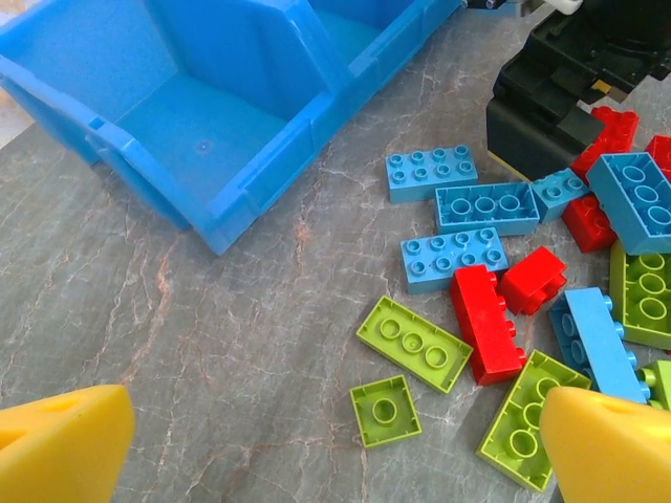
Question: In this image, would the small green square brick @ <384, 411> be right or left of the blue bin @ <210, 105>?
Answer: right

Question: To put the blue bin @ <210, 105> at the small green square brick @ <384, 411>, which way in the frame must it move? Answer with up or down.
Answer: down

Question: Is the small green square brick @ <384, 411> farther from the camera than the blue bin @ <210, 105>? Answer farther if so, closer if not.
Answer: closer

